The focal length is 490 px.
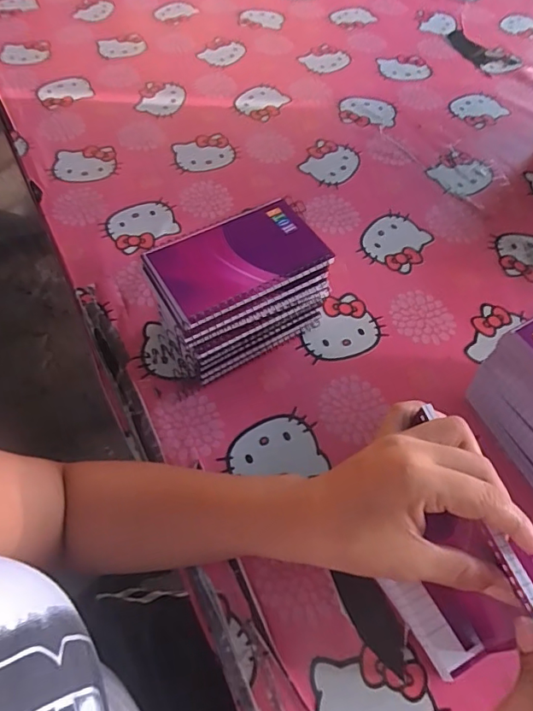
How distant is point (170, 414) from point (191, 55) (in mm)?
628

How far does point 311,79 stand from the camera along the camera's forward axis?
0.74m

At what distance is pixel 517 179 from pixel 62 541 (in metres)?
0.64

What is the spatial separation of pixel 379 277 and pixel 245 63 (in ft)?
1.56

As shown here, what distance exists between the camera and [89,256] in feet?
1.78

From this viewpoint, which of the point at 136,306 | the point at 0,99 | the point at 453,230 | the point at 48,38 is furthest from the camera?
the point at 48,38

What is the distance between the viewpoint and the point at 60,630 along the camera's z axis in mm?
234

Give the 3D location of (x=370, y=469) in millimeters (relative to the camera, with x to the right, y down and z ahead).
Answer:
(55, 60, 267)

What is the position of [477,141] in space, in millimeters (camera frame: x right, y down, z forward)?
(286, -291, 658)

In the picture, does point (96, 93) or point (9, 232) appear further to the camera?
point (9, 232)

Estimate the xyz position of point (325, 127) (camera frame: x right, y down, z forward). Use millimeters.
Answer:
(82, -315, 668)

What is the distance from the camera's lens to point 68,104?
702mm

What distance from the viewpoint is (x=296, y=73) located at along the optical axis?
0.75 metres

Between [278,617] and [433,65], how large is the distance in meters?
0.80

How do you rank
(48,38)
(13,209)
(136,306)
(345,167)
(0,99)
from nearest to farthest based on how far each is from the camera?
1. (136,306)
2. (345,167)
3. (0,99)
4. (48,38)
5. (13,209)

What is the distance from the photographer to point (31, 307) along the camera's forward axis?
161.8 cm

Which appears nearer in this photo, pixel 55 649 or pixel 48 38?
pixel 55 649

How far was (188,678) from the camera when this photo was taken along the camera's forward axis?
46.2cm

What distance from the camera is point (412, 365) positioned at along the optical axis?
47.5cm

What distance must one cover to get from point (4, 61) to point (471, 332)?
82.3cm

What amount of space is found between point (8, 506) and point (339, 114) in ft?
2.09

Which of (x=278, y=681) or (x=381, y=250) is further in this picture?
(x=381, y=250)

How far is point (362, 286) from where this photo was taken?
0.52 metres
